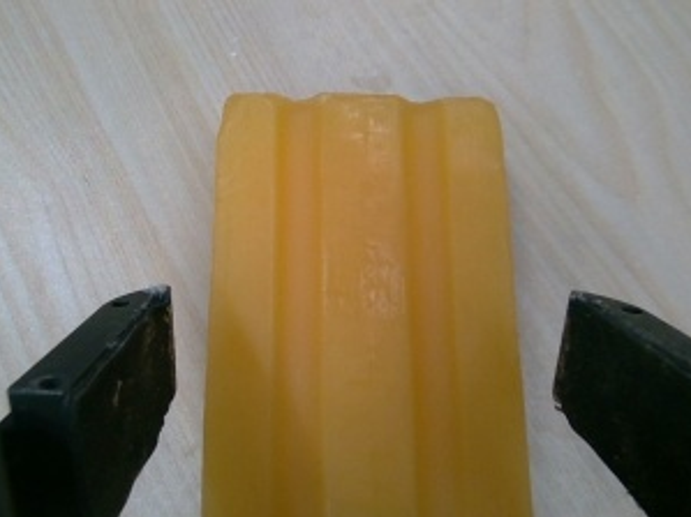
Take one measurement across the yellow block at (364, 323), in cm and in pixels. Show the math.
True size ~ 7.0 cm
Opposite edges: (211, 323), (516, 323)
Size in pixels = 516 - 211 = 305 px
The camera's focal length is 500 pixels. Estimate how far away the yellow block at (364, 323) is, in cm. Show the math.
Distance from the camera = focal length * true size / size in pixels = 500 * 7.0 / 305 = 11.5 cm
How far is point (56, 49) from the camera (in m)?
0.159
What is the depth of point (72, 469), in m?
0.063
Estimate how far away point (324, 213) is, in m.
0.119
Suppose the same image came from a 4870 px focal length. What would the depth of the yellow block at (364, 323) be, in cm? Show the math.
Distance from the camera = focal length * true size / size in pixels = 4870 * 7.0 / 305 = 111.8 cm
